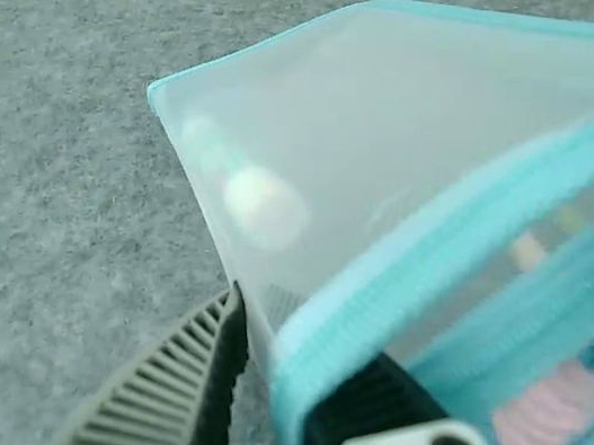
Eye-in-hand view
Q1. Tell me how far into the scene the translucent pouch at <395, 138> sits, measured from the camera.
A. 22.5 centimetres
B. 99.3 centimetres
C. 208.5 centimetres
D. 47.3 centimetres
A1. A.

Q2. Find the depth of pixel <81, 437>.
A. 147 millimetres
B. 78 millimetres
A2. B.

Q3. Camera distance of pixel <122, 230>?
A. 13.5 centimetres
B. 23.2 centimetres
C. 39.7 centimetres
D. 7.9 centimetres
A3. B.

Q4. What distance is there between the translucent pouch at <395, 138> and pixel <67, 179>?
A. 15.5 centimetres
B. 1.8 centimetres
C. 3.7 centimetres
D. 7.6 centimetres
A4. A.

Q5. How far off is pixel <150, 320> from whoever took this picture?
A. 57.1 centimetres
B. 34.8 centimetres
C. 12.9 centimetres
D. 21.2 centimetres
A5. D.

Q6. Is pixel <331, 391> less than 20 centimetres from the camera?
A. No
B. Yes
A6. B.

